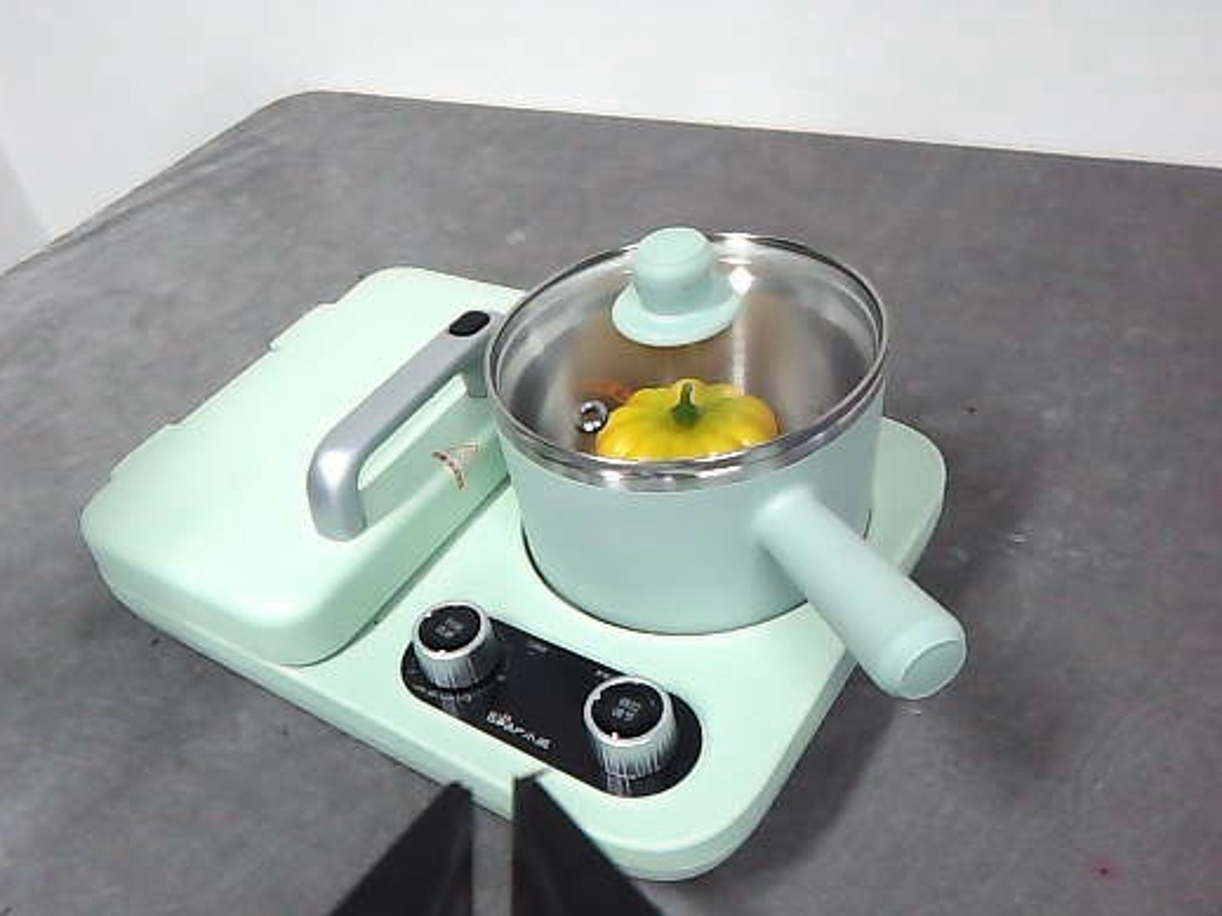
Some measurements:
From the image, the width of the lid is estimated at 95 mm.
The distance between the lens and the pumpkin is 441 mm.
The estimate for the length of the lid is 151 mm.
The distance between the lens and the lid is 391 mm.
